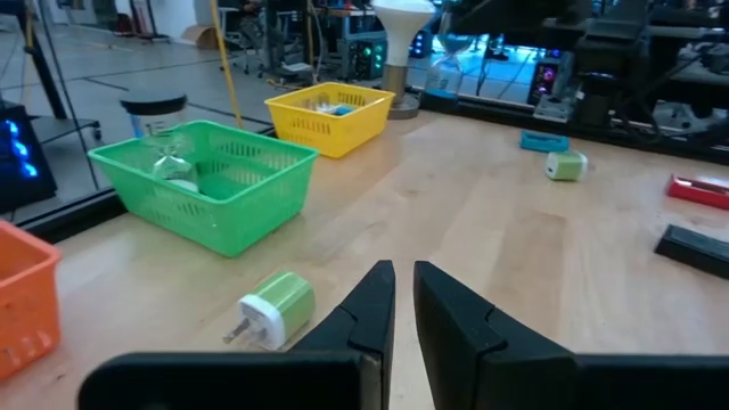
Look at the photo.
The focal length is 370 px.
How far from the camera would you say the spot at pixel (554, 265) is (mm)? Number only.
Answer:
285
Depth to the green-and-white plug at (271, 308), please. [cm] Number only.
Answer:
19.3
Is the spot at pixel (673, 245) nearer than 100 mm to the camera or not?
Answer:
no
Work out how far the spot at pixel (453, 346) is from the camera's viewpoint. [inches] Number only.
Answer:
2.8
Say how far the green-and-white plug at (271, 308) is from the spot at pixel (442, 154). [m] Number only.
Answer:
0.344
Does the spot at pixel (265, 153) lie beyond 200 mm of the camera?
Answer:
yes
